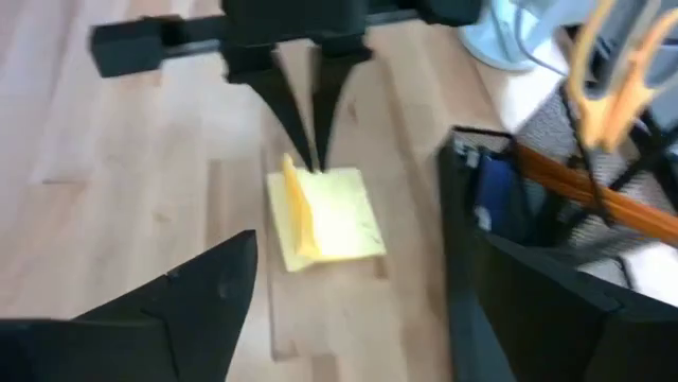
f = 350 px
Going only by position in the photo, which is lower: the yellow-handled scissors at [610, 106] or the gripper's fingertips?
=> In the photo, the gripper's fingertips appear lower than the yellow-handled scissors at [610, 106].
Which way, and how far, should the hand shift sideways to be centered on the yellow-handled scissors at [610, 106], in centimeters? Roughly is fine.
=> The horizontal offset in the image from the tool tip to the yellow-handled scissors at [610, 106] is 16 centimetres right.
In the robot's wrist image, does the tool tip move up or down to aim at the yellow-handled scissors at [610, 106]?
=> To face the yellow-handled scissors at [610, 106] head-on, the arm should shift in its camera frame up.
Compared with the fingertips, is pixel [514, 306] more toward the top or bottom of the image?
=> Pixel [514, 306] is nearer the bottom of the image than the fingertips.
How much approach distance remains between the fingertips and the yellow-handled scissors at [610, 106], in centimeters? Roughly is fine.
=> Measured along the approach axis, the fingertips are short of the yellow-handled scissors at [610, 106] by 12 centimetres.
